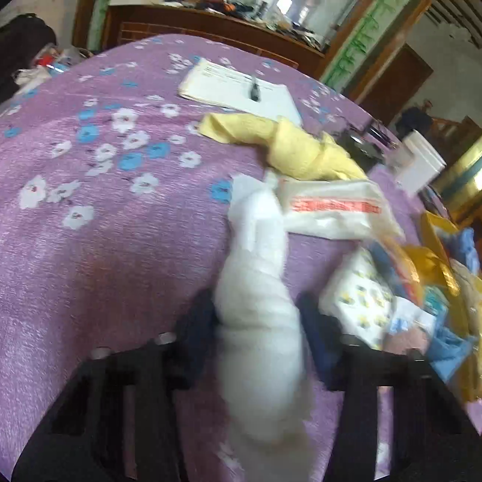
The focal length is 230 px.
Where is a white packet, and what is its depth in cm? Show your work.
Position in the image: (337, 211)
Opposite edges: (339, 240), (340, 180)
Size in the image = sqrt((340 - 339)**2 + (240 - 180)**2) = 60 px
Real size ~ 5.0 cm
Distance = focal length * real size / size in the image = 230 * 5.0 / 60 = 19.2 cm
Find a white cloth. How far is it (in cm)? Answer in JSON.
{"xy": [260, 297], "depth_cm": 10.0}
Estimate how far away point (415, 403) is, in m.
0.04
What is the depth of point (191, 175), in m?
0.17
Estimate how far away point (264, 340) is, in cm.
8.7
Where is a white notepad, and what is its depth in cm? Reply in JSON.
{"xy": [237, 89], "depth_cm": 29.3}
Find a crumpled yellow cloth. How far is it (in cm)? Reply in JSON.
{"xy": [289, 145], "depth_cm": 17.8}
